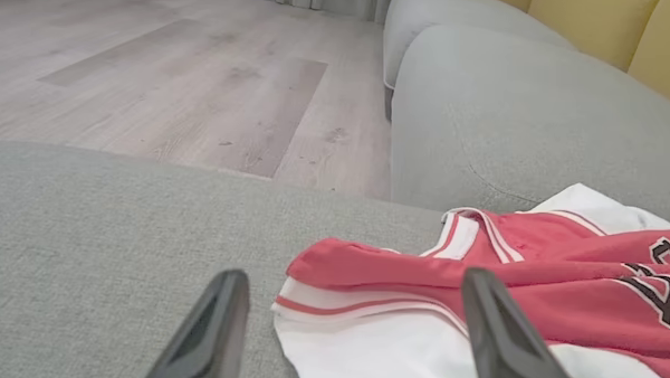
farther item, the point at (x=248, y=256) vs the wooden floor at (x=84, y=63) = wooden floor at (x=84, y=63)
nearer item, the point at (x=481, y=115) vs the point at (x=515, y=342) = point at (x=515, y=342)
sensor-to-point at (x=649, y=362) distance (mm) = 243
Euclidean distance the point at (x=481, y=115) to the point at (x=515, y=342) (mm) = 700
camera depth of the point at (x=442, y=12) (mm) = 1749
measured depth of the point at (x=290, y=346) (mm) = 222
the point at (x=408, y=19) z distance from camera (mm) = 1854
